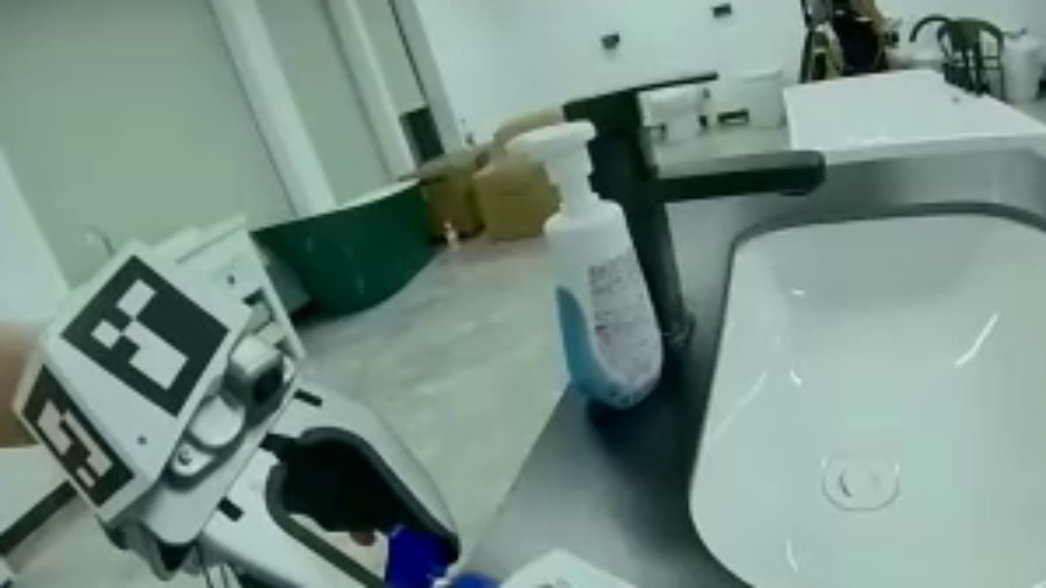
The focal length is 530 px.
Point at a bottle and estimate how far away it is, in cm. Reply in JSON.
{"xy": [606, 320], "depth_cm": 29.3}
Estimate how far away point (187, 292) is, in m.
0.197
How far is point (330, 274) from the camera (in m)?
3.098
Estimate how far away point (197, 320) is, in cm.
19.6
